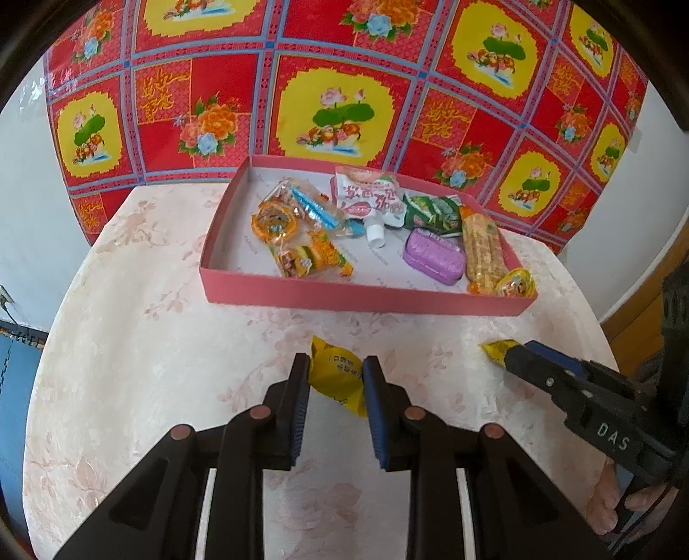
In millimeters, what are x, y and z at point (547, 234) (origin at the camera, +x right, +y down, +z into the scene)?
(400, -110, 363)

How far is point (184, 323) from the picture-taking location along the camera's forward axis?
14.9cm

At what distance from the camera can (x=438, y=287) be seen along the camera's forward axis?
0.215 metres

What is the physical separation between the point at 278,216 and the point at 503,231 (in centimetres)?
32.3

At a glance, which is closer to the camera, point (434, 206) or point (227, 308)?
point (227, 308)

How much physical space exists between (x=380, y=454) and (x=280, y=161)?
270 mm

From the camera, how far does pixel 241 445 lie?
0.204ft

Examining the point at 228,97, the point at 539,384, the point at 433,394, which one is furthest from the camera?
the point at 228,97

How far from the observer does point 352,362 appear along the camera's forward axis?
0.118 m

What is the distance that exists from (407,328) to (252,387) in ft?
0.364

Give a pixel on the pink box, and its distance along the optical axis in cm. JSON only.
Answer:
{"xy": [362, 297], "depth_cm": 16.5}

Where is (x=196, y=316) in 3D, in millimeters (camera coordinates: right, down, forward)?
(-89, 15, 154)

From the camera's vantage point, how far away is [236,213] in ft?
0.709

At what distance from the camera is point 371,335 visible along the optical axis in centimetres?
17.3

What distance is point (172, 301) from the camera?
15.6 centimetres

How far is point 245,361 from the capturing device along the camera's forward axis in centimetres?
14.4

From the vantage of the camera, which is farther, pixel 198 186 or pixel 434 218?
pixel 198 186

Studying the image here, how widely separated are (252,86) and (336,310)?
219 millimetres
